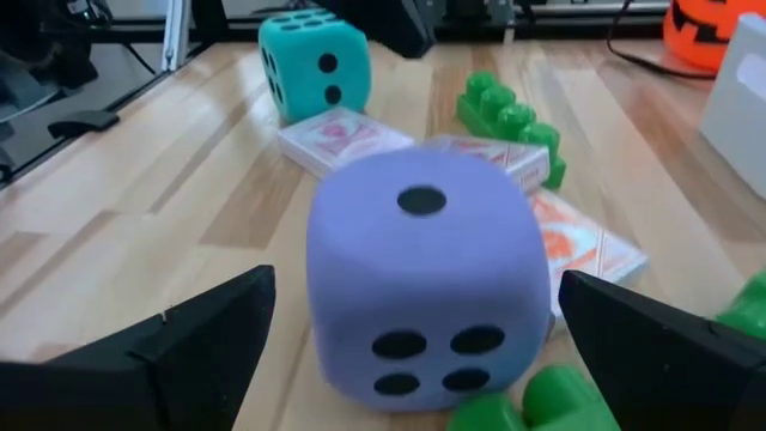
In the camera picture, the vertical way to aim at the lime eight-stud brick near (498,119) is up.
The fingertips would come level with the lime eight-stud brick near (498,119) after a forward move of 19.9 cm.
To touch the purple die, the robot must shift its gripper 0.2 cm to the right, 0.2 cm down and 0.3 cm forward.
